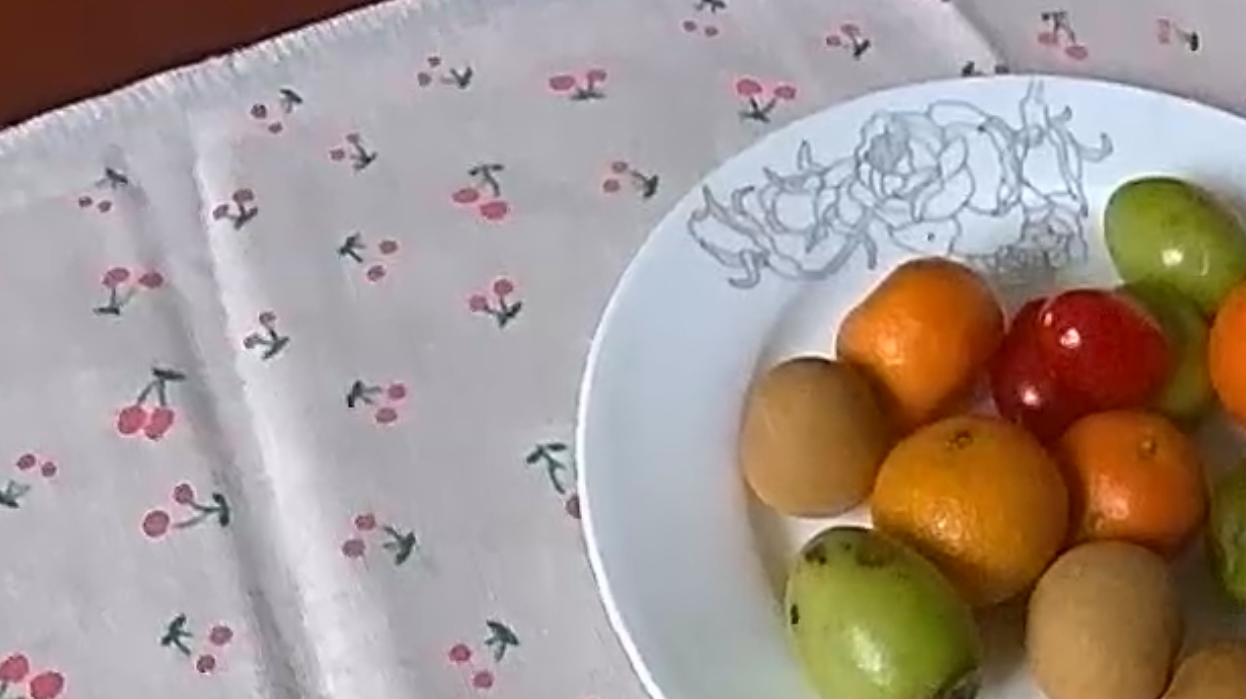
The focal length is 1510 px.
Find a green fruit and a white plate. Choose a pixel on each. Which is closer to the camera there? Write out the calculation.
Green fruit: at (878, 627), depth ≈ 22.4 cm
White plate: at (1001, 169), depth ≈ 30.8 cm
Depths: 22.4 < 30.8
Closer to the camera: green fruit
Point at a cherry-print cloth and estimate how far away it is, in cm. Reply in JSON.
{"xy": [102, 489], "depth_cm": 30.3}
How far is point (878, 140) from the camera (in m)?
0.31
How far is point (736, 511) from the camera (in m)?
0.27
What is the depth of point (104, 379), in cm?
32.0
